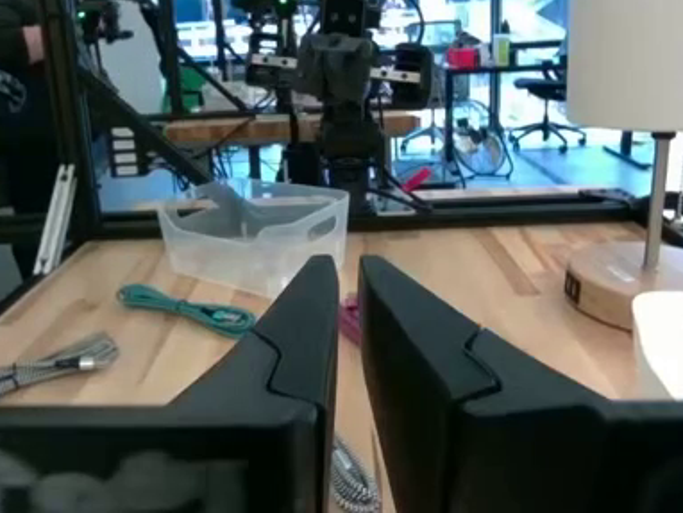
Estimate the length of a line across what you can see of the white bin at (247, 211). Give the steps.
Physical span ≈ 20.3 cm
Edge pixels: (161, 227), (344, 248)
Span in pixels = √((344 − 161)² + (248 − 227)²) = 184 px
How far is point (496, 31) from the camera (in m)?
4.400
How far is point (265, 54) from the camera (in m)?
0.598
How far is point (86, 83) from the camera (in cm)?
75.4
